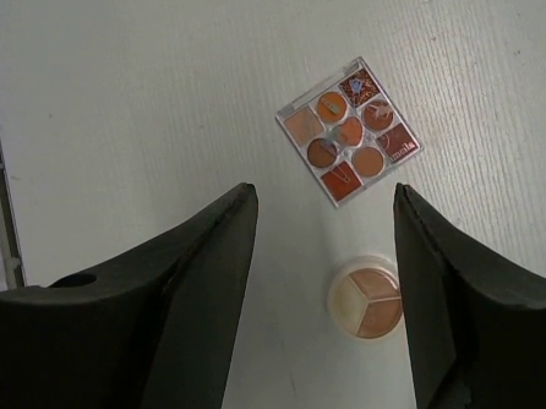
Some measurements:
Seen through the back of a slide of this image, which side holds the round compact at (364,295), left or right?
left
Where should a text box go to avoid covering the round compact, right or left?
left
